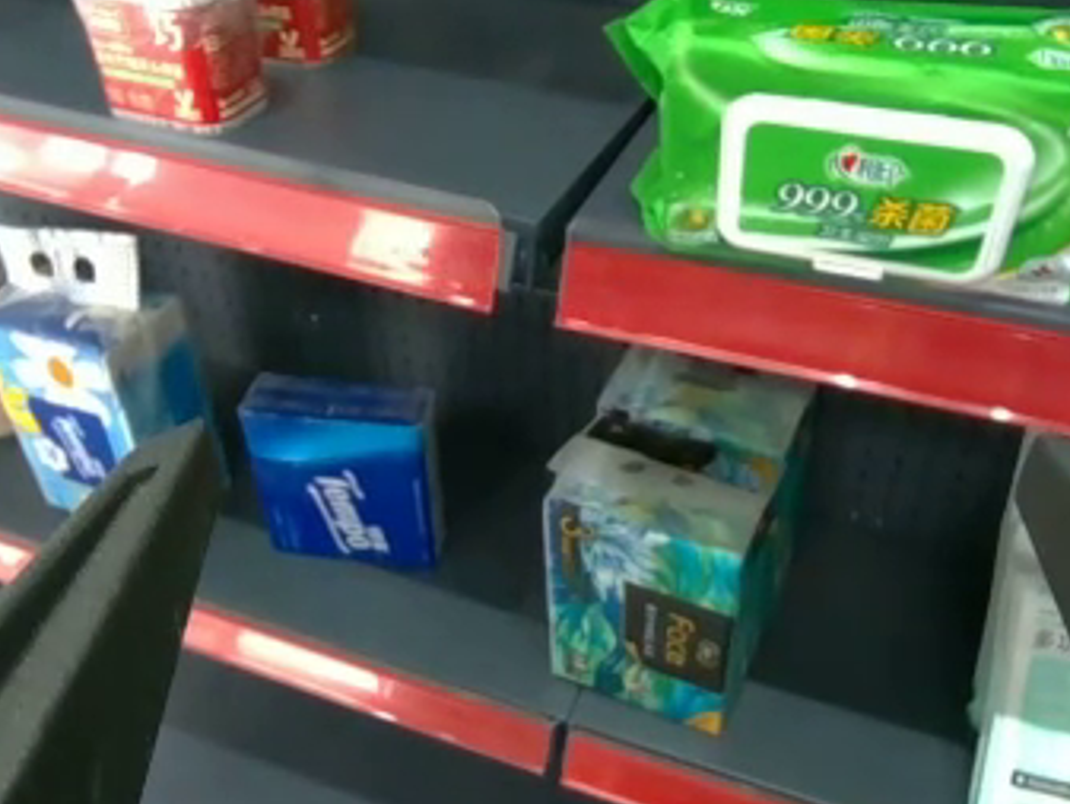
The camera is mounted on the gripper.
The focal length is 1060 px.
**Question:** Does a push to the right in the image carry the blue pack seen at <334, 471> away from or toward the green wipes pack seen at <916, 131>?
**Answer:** toward

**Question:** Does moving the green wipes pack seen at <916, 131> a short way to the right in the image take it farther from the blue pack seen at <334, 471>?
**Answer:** yes

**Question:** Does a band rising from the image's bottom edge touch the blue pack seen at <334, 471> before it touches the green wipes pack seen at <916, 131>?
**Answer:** yes

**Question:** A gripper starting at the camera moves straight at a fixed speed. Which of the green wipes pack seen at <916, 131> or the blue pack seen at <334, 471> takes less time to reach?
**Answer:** the green wipes pack

